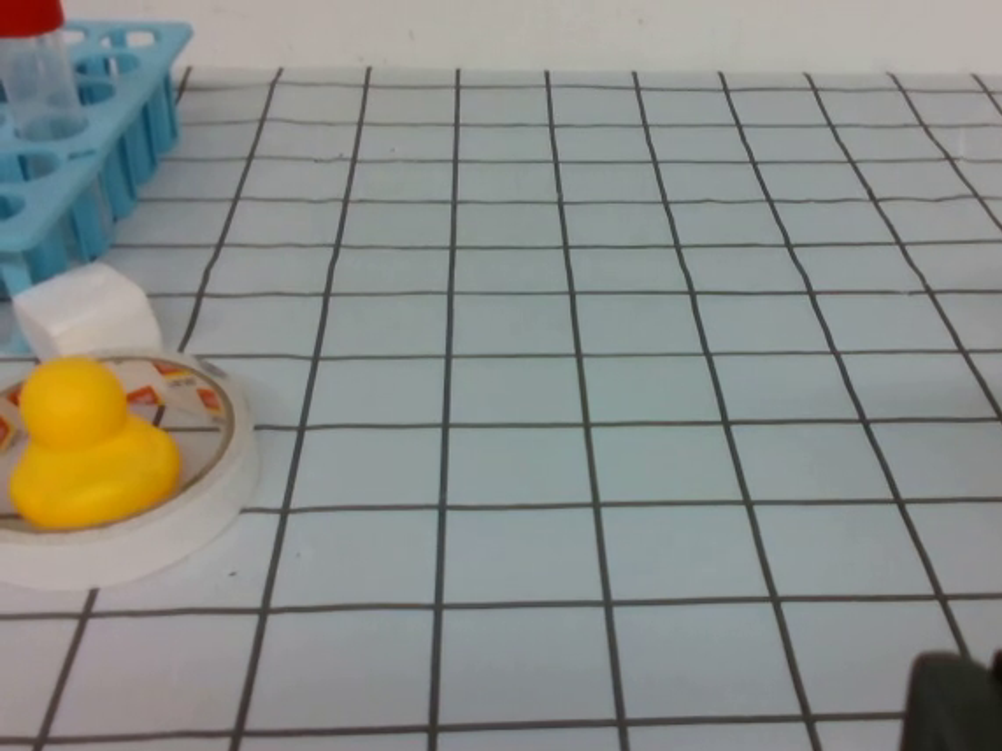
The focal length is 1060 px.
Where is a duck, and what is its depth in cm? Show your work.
Location: (79, 448)
Opposite edges: (95, 362), (95, 525)
Apparent size = 525 - 362 = 163 px
Actual size: about 4.5 cm
Depth = focal length * actual size / apparent size = 1060 * 4.5 / 163 = 29.3 cm
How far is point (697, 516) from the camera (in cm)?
31.6
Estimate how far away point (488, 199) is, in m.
0.452
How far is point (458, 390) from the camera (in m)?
0.355
